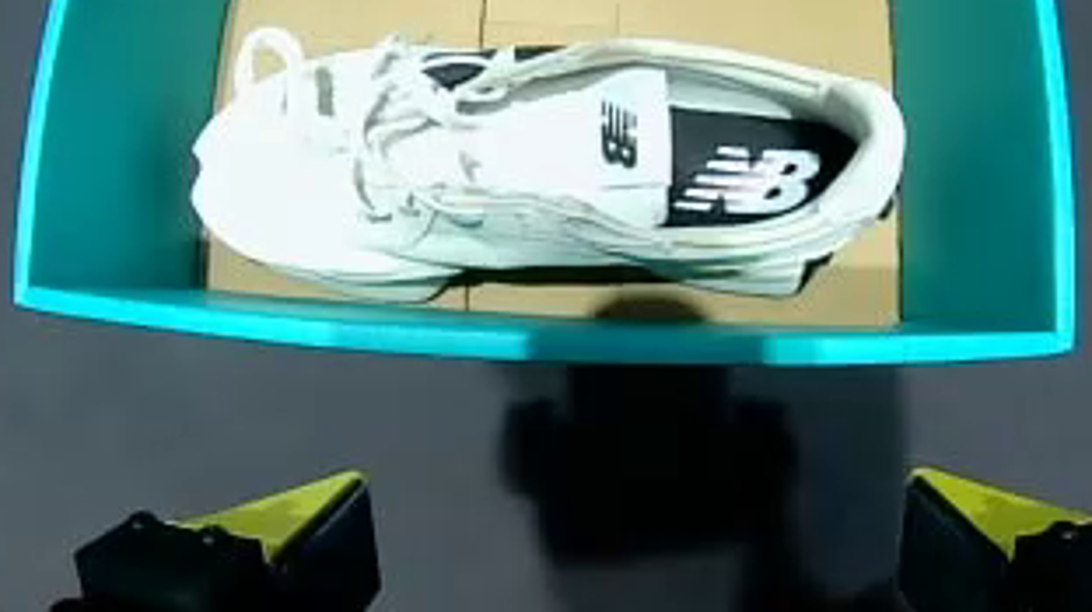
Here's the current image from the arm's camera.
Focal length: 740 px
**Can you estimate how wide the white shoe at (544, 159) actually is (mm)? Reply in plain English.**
Close to 79mm.

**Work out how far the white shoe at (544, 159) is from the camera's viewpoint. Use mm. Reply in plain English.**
247mm from the camera.

